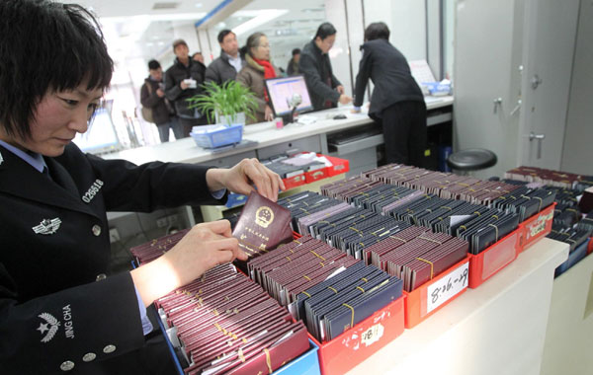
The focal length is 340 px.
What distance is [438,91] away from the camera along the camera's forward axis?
12.2ft

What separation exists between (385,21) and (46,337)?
462 cm

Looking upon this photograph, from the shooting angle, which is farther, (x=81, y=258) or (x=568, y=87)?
(x=568, y=87)

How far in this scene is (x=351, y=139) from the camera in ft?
9.80

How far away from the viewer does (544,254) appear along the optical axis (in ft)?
3.17

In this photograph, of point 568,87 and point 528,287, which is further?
point 568,87

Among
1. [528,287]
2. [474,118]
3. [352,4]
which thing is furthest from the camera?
[352,4]

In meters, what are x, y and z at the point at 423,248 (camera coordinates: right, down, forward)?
(0.31, 0.15, 0.83)

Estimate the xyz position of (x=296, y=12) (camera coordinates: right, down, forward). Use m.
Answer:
(-0.01, -4.06, 7.90)

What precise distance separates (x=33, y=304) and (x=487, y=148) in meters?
3.46

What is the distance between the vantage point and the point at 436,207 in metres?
1.01

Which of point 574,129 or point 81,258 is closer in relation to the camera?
point 81,258

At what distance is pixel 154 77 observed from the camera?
483cm

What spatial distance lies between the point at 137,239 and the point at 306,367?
10.1 ft

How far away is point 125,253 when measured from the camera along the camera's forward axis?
3.19 metres

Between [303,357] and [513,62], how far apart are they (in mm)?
3060

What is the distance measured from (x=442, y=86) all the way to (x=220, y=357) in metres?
3.85

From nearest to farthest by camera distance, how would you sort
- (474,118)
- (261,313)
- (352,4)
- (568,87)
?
1. (261,313)
2. (568,87)
3. (474,118)
4. (352,4)

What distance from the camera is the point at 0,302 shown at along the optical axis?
0.59 meters

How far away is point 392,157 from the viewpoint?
120 inches

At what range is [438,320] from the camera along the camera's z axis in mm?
792

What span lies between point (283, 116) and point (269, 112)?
292 millimetres

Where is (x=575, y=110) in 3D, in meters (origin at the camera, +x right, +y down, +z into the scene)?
(2.21, -0.61, 2.71)
